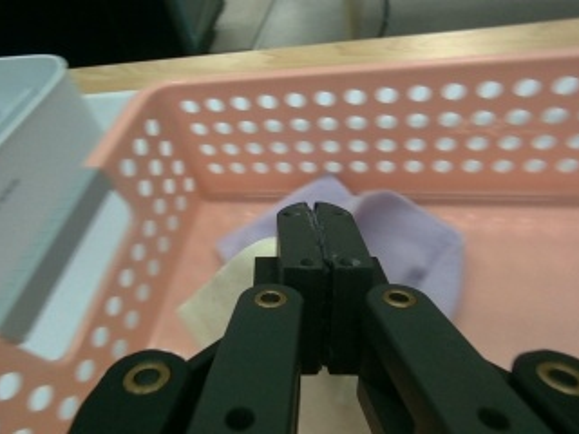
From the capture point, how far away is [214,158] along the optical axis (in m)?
0.242

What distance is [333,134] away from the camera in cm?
21.3

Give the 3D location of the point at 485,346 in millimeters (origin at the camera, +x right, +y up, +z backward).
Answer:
(87, -57, -176)

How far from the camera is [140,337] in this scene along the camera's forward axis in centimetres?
19.9

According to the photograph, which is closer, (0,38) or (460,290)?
(460,290)

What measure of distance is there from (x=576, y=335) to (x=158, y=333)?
198 millimetres

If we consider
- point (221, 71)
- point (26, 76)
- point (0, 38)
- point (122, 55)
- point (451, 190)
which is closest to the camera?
point (451, 190)

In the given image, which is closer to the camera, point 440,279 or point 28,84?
point 440,279

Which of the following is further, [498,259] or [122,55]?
[122,55]

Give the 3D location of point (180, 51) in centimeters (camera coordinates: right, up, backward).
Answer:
(-40.7, 61.5, -144.5)

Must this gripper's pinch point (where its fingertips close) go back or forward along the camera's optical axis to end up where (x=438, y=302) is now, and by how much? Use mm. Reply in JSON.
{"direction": "forward", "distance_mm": 69}

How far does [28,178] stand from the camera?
9.29 inches

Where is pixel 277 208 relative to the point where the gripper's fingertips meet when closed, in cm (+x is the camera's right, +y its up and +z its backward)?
(-1.3, 1.1, -11.9)

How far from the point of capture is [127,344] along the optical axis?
0.190 m

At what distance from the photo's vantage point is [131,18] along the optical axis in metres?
1.312

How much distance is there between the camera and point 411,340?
64mm

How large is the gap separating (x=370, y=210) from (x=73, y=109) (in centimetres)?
21.5

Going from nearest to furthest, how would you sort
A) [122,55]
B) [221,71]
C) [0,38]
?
1. [221,71]
2. [0,38]
3. [122,55]

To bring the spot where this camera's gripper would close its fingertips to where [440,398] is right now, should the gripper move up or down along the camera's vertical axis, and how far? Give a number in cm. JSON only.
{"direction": "down", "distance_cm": 1.8}

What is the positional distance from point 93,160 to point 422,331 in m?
0.169

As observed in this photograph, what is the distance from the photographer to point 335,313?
3.22 inches

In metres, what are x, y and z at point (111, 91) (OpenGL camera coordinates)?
(-0.187, 0.132, -0.405)

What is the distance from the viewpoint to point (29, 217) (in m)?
0.240

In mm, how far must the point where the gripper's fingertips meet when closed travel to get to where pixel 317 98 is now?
109

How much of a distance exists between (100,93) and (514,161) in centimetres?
38.8

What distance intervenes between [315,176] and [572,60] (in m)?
0.131

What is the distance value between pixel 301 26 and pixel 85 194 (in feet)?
5.958
